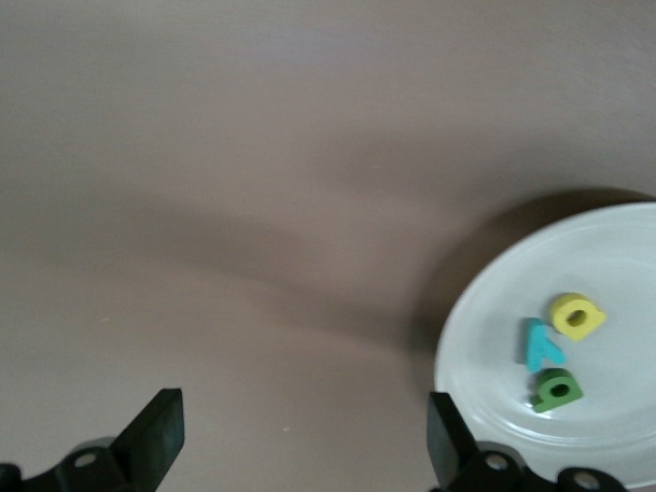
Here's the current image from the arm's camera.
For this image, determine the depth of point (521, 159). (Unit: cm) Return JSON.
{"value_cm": 21.7}
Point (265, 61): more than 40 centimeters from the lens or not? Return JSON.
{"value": false}
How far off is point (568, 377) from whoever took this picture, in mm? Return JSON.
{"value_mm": 252}
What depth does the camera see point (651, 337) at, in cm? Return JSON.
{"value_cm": 24.3}
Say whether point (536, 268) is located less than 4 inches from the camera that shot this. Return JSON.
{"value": false}
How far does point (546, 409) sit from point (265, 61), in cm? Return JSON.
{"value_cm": 27.0}
